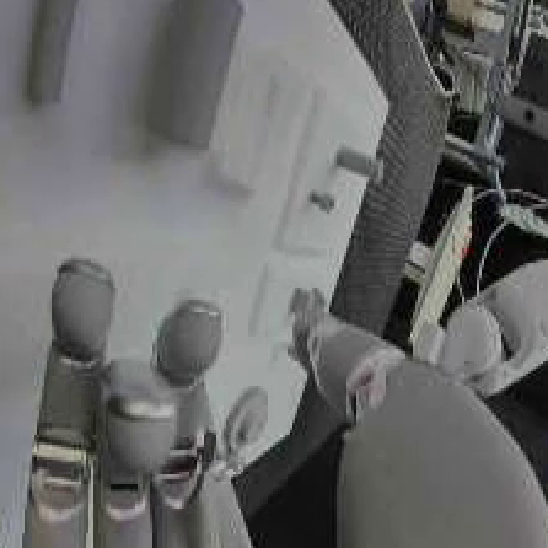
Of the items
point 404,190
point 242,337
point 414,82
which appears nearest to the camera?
point 242,337

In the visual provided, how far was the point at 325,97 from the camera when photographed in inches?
10.55

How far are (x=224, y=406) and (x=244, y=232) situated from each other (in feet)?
0.43

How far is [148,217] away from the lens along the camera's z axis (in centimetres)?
17.4

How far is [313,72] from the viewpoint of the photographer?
0.25 meters

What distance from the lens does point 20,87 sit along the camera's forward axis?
10.3 cm

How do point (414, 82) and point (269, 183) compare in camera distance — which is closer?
point (269, 183)

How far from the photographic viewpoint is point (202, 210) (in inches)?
8.05

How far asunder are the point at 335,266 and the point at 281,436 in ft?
0.66

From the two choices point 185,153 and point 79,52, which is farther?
point 185,153

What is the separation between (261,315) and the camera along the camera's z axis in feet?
0.97

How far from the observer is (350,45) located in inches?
10.84

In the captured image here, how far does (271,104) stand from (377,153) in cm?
22.0

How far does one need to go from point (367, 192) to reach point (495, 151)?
41.41 inches

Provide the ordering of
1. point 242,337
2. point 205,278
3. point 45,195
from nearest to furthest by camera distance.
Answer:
point 45,195 → point 205,278 → point 242,337

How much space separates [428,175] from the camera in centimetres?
63.6

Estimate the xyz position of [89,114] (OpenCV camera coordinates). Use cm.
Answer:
(-7.9, -6.1, 13.1)

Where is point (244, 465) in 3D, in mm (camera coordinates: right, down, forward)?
(-34, 174, 346)

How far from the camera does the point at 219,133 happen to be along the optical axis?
19.4 centimetres

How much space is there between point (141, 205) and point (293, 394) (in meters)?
0.31

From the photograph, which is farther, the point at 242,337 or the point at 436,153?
the point at 436,153

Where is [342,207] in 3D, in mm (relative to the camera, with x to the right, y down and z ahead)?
(74, -59, 359)

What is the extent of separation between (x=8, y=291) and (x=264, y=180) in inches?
6.86
